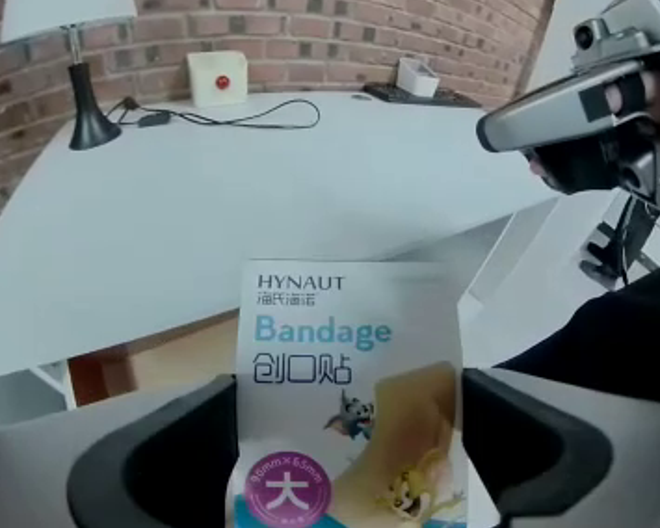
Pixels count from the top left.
distant one of the surface at [289, 218], the surface at [211, 60]:
The surface at [211, 60]
distant one of the surface at [434, 393], the surface at [264, 134]:
The surface at [264, 134]
distant one of the surface at [285, 173], the surface at [419, 276]:
The surface at [285, 173]
true distance the surface at [419, 276] to the surface at [211, 60]:
25.1 inches
estimated depth of the surface at [289, 220]:
11.2 inches
the surface at [285, 173]–the surface at [289, 220] distance:
3.9 inches
